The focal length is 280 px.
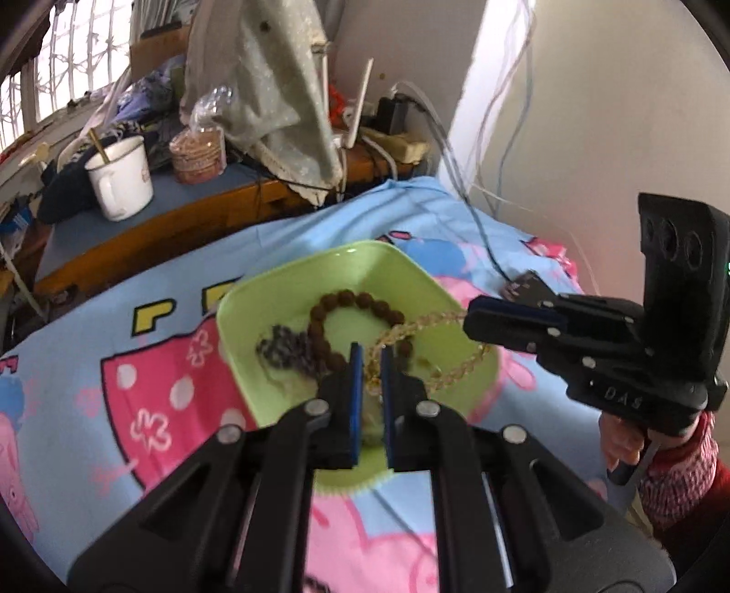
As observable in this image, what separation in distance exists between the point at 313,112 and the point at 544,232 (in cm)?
45.9

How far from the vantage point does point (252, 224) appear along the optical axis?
36.7cm

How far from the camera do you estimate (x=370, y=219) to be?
1.249 feet

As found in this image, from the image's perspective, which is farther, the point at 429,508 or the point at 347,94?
the point at 347,94

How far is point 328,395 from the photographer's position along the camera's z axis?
0.09 m

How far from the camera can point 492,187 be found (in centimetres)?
52.2

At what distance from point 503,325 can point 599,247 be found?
17.44 inches

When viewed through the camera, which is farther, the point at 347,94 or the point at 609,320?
the point at 347,94

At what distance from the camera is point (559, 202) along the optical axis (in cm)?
42.2

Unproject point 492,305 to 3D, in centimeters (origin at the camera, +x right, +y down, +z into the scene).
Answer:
(6.6, 0.9, 14.1)

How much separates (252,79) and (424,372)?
38.5 cm

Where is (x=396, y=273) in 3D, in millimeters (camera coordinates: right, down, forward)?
(25, -14, 263)

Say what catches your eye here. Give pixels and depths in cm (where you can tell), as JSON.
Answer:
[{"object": "red patterned sleeve", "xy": [676, 475]}, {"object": "green basket", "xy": [273, 292], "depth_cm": 22.4}, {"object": "white enamel mug", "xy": [119, 178]}]

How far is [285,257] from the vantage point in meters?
0.30

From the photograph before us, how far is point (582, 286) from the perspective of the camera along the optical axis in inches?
17.21

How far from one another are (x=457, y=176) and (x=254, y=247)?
0.36 metres

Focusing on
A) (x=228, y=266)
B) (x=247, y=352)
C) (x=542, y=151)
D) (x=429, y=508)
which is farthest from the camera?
(x=542, y=151)

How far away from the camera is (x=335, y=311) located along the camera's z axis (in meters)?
0.26
